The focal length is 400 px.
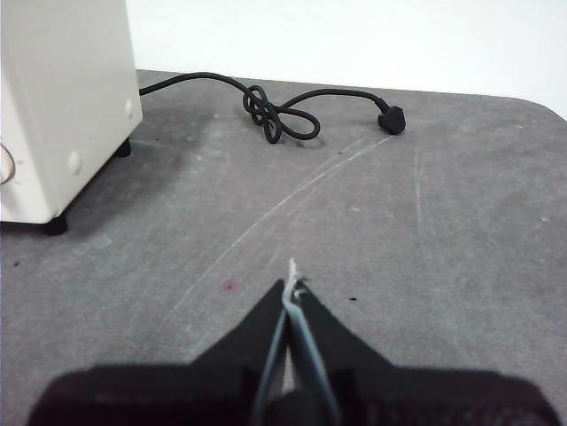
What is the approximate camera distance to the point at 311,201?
0.396m

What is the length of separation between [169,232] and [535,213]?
0.354 m

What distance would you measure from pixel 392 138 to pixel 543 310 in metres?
0.306

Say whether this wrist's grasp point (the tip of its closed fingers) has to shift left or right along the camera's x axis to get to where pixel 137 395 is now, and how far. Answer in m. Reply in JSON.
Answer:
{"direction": "left", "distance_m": 0.020}

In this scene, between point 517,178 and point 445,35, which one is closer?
point 517,178

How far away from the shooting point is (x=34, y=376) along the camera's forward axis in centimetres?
22.3

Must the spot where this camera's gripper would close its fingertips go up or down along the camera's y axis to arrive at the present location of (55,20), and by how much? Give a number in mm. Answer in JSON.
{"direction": "up", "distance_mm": 157}

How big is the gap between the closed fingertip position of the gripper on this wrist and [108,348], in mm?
164

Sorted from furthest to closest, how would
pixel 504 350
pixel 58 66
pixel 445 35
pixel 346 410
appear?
pixel 445 35 > pixel 58 66 > pixel 504 350 > pixel 346 410

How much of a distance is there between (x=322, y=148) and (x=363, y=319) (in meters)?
0.274

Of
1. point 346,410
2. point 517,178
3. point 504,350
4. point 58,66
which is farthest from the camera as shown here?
point 517,178

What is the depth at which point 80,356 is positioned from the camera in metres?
0.236

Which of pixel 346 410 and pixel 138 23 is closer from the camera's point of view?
pixel 346 410

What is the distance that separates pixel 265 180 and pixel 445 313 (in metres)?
0.222

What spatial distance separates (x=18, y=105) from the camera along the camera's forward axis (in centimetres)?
24.6

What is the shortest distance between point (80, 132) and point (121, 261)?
108 mm

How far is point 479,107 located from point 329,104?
254 millimetres

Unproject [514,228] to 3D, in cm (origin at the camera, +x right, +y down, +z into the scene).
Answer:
(21.0, 1.6, 37.7)

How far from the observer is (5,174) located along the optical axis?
264 mm

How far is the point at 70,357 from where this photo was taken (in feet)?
0.770

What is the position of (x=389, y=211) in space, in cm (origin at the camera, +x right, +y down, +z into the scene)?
(9.6, 0.0, 38.9)

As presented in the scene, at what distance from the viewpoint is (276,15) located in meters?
0.672

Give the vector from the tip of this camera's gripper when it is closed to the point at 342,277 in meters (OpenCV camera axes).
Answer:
(0.040, 0.025, 0.174)

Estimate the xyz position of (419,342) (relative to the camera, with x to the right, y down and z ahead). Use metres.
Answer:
(0.084, 0.085, 0.262)

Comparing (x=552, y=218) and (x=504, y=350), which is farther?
(x=552, y=218)

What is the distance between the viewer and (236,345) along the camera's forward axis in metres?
0.085

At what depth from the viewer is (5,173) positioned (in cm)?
26.3
